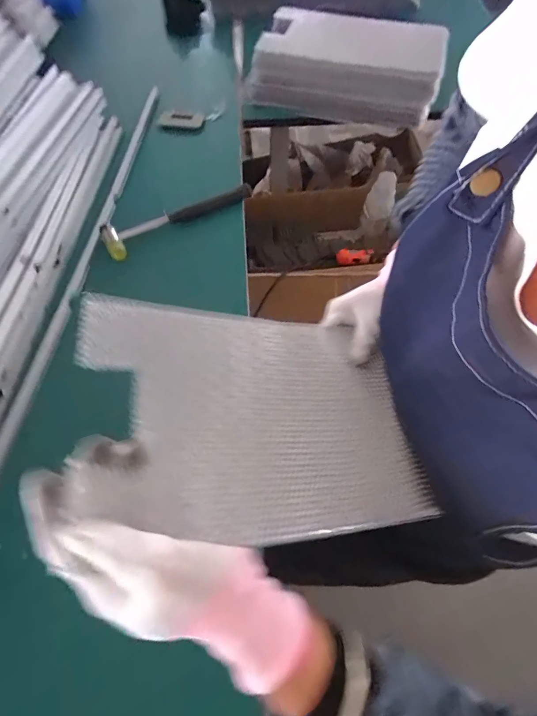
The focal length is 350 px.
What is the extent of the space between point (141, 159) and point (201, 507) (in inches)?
27.01

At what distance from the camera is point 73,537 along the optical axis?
17.8 cm

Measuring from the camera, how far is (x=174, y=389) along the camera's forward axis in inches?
11.45

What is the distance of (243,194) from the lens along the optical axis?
575 mm

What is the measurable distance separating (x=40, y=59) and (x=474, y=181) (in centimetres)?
74.5

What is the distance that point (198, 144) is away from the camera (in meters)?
0.72

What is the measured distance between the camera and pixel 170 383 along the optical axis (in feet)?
0.96

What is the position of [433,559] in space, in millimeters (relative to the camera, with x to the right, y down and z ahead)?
(201, 246, 432)

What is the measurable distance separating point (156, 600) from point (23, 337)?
392 mm

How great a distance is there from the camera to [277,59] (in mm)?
681

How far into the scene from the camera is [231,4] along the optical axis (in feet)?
2.85

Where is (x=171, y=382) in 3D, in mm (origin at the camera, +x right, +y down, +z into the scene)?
(-81, 20, 293)

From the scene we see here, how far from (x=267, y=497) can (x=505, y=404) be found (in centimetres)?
16.8

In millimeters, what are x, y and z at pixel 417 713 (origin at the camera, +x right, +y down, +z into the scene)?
(81, 194, 193)

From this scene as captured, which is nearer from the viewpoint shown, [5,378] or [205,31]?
[5,378]

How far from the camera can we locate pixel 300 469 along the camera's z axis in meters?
0.29

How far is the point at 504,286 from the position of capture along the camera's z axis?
0.21 meters

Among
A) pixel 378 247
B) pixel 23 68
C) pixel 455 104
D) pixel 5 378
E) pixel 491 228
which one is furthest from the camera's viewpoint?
pixel 378 247

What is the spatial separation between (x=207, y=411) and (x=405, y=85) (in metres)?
0.69

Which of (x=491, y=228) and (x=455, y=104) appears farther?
(x=455, y=104)

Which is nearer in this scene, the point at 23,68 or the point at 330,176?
the point at 23,68

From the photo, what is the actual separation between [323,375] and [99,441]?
20.8 centimetres

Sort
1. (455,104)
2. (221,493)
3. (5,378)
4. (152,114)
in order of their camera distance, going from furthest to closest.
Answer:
(152,114) > (5,378) > (455,104) > (221,493)
